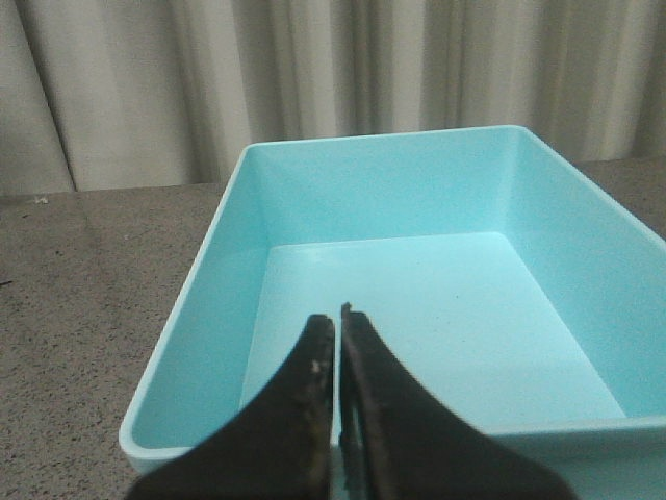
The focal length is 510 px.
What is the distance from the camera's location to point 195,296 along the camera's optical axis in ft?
0.832

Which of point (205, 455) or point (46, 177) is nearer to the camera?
point (205, 455)

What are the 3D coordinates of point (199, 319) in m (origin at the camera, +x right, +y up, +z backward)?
(-0.067, -0.045, -0.255)

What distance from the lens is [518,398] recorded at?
0.299m

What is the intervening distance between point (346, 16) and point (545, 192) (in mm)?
316

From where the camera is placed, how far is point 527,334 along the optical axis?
0.347 m

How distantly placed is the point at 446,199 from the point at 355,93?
0.733 feet

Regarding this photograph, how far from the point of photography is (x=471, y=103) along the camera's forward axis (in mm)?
638

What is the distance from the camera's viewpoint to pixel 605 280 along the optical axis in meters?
0.300

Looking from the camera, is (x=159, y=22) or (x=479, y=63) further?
(x=479, y=63)

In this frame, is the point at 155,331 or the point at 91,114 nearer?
the point at 155,331

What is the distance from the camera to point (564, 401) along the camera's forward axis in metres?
0.295

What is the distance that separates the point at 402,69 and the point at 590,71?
0.229m

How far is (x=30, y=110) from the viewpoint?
1.927 ft

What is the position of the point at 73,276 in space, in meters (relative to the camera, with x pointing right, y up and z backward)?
(-0.233, -0.042, -0.463)

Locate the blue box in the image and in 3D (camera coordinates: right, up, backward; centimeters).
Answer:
(395, 301), at (4.7, -5.5, -38.8)

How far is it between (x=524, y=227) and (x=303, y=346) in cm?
36.2

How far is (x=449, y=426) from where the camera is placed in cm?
6.8
